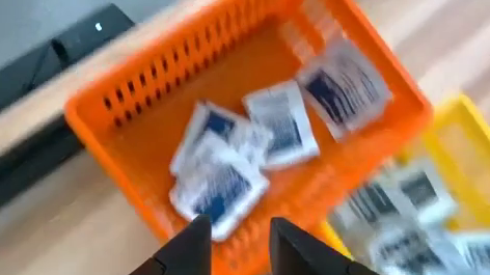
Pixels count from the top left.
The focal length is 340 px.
how far left right up down to get on the white square packets at pixel x=277, y=130
Round it.
Right 3 cm, then up 1 cm.
tcp to the white square packets at pixel x=277, y=130 along the approach axis, how far
Round it.
About 11 cm.
